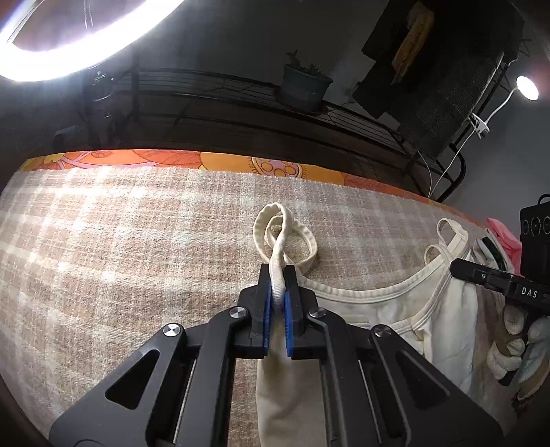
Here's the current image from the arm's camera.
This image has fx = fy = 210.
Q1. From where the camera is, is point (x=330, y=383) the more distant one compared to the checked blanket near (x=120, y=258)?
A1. No.

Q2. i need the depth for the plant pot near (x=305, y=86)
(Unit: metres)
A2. Estimated at 0.495 metres.

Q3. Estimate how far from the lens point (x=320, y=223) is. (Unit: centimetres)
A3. Somewhere near 17.7 centimetres.

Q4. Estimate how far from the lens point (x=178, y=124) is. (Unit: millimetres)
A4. Maybe 687 millimetres.

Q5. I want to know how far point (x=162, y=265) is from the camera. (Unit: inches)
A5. 4.6 inches.

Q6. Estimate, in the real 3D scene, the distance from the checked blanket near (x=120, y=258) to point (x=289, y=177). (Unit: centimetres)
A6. roughly 16.2 centimetres

